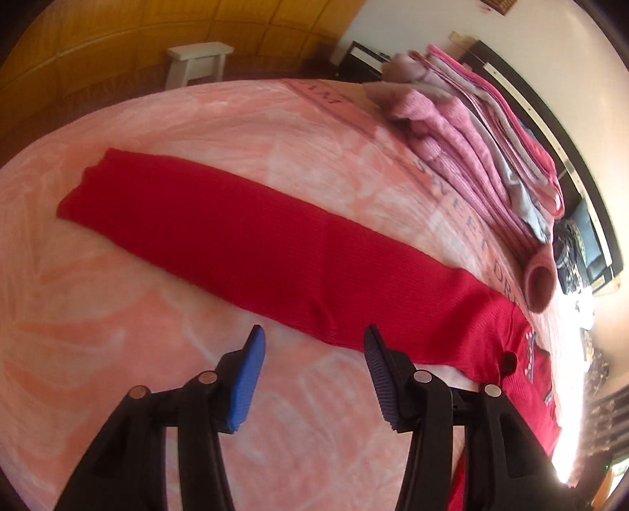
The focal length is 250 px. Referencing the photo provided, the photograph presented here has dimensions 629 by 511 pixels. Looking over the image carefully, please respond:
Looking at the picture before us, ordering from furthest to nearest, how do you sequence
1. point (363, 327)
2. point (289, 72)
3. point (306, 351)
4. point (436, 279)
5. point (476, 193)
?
point (289, 72), point (476, 193), point (436, 279), point (363, 327), point (306, 351)

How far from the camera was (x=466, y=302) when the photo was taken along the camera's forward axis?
217 millimetres

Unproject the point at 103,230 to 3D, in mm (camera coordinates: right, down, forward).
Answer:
(-134, -18, 114)

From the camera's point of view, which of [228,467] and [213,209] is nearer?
[228,467]

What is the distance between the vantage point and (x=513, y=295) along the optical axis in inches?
12.85

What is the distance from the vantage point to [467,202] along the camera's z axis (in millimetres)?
366

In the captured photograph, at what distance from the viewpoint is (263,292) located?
0.144 metres

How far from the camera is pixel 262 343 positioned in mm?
108

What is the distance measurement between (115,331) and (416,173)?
1.226 feet

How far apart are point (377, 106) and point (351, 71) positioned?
1149mm

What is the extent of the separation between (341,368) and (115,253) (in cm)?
15.6

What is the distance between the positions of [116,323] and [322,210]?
0.170 meters

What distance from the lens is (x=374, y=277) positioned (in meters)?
0.183

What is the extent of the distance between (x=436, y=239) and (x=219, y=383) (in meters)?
0.262

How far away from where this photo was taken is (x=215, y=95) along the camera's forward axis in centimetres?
25.3

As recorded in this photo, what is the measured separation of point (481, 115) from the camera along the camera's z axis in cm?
30.3

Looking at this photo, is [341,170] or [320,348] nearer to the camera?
[320,348]

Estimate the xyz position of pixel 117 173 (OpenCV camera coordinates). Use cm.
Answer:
(-14.8, -6.4, 13.4)

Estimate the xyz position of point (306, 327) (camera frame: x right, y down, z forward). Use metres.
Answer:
(-0.005, 0.043, 0.145)

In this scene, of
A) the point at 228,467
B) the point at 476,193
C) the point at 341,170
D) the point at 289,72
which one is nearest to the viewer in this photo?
the point at 228,467

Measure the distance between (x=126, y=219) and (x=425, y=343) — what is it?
234 millimetres

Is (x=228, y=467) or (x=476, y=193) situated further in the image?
(x=476, y=193)

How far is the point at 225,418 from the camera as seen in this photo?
0.193 feet
